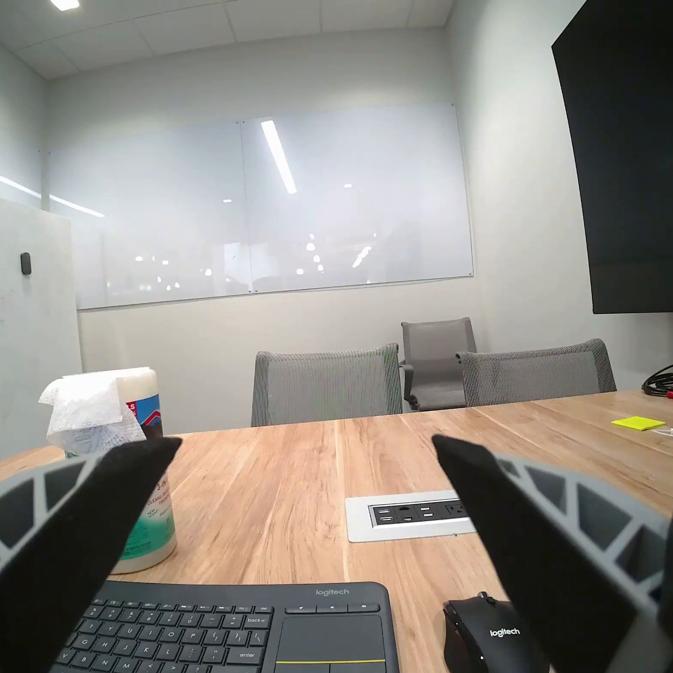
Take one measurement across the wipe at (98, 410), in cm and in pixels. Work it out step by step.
Real size: about 7.7 cm
Edge pixels: (50, 419), (128, 406)
Size in pixels = sqrt((128 - 50)^2 + (419 - 406)^2) = 79 px
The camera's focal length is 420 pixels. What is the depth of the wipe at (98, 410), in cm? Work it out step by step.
Distance = focal length * real size / size in pixels = 420 * 7.7 / 79 = 40.9 cm
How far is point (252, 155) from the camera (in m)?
2.817
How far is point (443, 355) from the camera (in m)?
2.585
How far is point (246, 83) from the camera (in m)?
2.814
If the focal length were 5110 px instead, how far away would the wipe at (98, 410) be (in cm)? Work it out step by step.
Distance = focal length * real size / size in pixels = 5110 * 7.7 / 79 = 498.1 cm
